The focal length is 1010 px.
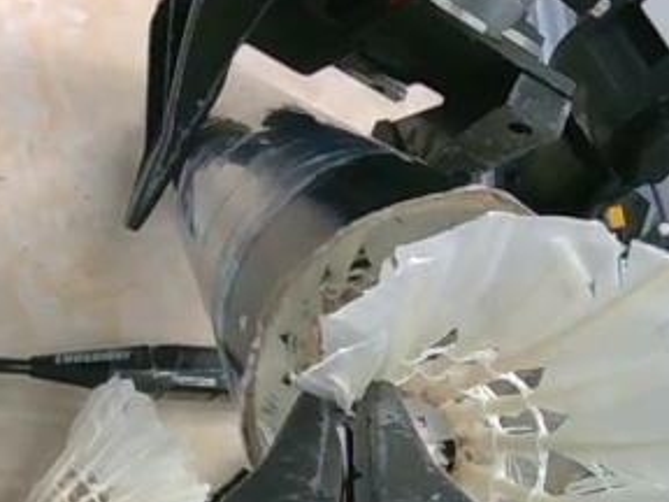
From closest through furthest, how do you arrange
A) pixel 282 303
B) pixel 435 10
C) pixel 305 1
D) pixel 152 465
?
1. pixel 282 303
2. pixel 435 10
3. pixel 305 1
4. pixel 152 465

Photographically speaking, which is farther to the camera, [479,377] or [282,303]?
[282,303]

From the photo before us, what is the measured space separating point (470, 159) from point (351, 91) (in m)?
0.331

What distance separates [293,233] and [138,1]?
479 mm

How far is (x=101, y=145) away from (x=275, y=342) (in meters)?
0.402

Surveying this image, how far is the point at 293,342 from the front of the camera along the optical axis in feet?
0.524

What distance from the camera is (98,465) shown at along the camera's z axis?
387 millimetres

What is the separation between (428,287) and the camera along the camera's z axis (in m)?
0.138

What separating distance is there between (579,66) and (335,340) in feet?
1.478

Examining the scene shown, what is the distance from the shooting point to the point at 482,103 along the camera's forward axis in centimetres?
31.2

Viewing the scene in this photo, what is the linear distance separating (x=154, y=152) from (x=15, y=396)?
0.541ft

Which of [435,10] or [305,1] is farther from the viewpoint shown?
[305,1]

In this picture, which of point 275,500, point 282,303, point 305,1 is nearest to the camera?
point 275,500

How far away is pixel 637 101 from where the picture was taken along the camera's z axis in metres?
0.532

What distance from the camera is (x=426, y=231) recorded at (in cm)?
16.2

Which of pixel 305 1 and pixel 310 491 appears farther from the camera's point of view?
pixel 305 1

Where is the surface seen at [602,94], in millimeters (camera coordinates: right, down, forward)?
(147, -85, 547)

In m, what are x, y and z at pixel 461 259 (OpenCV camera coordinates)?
(0.017, 0.001, 0.136)

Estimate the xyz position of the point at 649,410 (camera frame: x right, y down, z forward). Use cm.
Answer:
(4.6, 2.3, 14.5)

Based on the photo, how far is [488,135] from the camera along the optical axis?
1.020ft

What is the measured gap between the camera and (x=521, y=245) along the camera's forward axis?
5.24 inches

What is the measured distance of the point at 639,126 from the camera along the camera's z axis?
0.542m

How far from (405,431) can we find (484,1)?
0.148 m
